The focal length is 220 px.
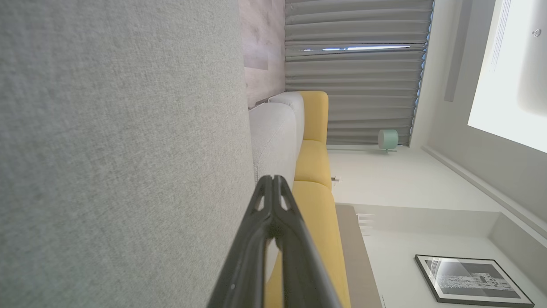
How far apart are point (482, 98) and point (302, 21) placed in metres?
2.510

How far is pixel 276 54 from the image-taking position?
8.810 feet

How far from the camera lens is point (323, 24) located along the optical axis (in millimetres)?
3241

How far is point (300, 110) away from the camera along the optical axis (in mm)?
2104

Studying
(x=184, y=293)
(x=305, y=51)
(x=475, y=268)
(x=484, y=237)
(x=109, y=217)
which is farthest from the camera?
(x=305, y=51)

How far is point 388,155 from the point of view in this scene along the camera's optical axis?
127.15 inches

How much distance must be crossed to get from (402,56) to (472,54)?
837mm

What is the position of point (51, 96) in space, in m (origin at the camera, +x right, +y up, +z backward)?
(-0.099, 0.026, -0.093)

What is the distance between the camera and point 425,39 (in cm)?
308.7

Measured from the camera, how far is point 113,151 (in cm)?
12.3

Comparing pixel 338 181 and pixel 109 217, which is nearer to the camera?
pixel 109 217

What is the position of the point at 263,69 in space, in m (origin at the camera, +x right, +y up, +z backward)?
(-0.092, 0.788, -2.063)

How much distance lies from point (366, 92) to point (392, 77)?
40.0cm

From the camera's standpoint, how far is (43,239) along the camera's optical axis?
8.9 centimetres

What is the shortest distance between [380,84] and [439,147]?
1.267 meters

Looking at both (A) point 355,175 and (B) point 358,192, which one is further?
(A) point 355,175

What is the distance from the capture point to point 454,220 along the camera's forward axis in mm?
1872

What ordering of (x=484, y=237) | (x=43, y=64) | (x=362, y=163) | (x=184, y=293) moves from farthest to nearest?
1. (x=362, y=163)
2. (x=484, y=237)
3. (x=184, y=293)
4. (x=43, y=64)

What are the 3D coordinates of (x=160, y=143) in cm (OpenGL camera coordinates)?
(-8.3, 0.7, -15.9)

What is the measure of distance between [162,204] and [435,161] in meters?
3.570

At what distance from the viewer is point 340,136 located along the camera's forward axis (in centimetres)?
370.5

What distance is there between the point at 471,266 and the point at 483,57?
2305 millimetres
